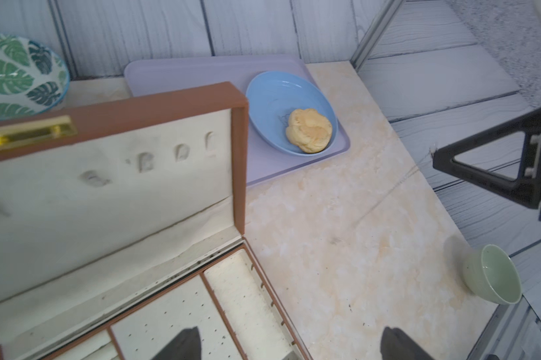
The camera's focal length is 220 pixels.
**Question:** I want to know the distance between the gripper fingertips and the yellow pastry.
**Answer:** Measured from the fingertips, the yellow pastry is 380 mm away.

